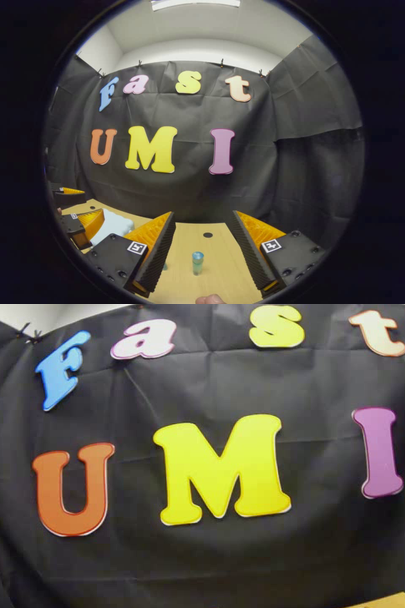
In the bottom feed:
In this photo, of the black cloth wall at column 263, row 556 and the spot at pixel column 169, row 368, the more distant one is the spot at pixel column 169, row 368.
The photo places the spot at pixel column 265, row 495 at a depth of 0.638m.
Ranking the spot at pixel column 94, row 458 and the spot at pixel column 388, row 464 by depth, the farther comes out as the spot at pixel column 94, row 458.
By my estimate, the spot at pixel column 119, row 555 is 0.669m from the camera.
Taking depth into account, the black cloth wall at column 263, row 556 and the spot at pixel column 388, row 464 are 0.452m apart.
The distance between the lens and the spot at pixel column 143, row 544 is 0.664m.
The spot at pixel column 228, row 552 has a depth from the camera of 0.622m.
